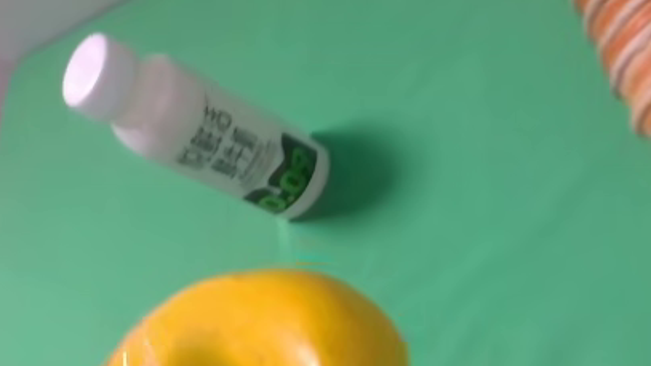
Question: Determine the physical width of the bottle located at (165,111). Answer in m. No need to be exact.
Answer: 0.05 metres

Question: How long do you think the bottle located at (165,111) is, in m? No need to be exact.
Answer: 0.15 metres

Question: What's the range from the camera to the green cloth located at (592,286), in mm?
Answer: 408 millimetres

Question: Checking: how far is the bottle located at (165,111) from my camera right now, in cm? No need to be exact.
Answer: 47 centimetres

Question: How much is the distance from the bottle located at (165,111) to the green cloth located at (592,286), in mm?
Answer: 217 millimetres

